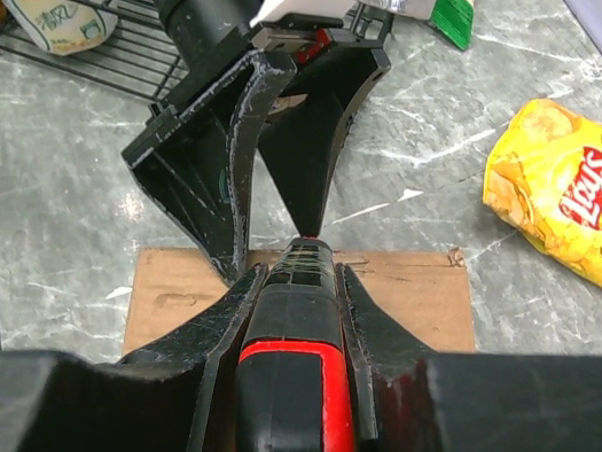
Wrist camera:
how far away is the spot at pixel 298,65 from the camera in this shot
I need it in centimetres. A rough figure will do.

Approximately 22 centimetres

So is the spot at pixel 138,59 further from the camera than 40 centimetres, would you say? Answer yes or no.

Yes

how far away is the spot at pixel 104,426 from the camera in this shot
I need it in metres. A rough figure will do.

Approximately 0.04 metres

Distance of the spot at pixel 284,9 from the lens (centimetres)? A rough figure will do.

Approximately 18 centimetres

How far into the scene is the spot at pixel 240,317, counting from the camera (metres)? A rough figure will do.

Approximately 0.10 metres

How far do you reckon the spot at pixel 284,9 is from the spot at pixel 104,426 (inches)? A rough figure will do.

Approximately 7 inches

